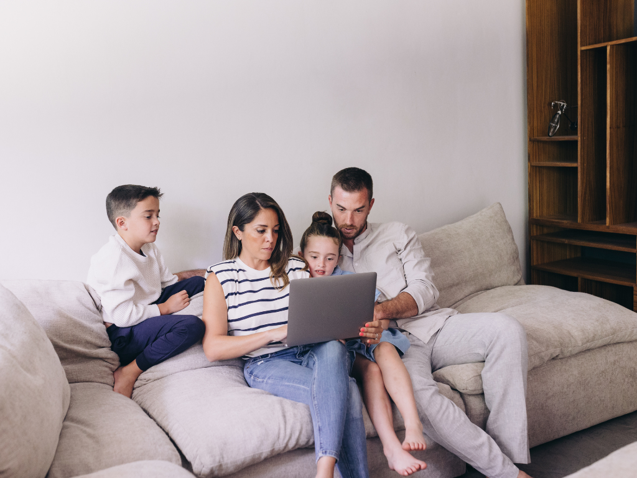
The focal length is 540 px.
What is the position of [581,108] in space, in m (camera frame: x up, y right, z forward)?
(0.67, 1.35, 2.75)

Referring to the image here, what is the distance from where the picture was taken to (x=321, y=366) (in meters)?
1.61

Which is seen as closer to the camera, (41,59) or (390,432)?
(390,432)

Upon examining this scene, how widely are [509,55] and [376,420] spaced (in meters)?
2.33

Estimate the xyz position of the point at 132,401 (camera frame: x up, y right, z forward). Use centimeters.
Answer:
(-52, -59, 172)

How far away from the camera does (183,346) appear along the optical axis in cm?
182

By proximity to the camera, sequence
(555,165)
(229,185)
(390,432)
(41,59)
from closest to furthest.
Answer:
(390,432), (41,59), (229,185), (555,165)

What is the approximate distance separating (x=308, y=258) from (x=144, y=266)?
0.60 metres

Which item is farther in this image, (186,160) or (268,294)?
(186,160)

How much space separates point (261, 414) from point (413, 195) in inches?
65.1

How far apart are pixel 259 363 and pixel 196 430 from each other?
1.21 feet

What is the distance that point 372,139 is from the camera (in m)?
2.70

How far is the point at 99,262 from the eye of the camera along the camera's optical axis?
1868mm

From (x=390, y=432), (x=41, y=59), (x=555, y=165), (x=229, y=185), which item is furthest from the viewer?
(x=555, y=165)

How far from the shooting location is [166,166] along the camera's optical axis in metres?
2.20

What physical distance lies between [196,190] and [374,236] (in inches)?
30.4

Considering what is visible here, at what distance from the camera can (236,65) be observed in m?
2.30

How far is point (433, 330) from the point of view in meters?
2.03

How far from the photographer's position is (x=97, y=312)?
74.3 inches

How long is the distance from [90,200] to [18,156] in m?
0.29

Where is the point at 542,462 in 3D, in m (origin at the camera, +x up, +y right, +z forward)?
(-0.80, 0.80, 1.92)

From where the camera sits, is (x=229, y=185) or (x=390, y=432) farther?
(x=229, y=185)

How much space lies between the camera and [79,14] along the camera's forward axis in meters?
1.99
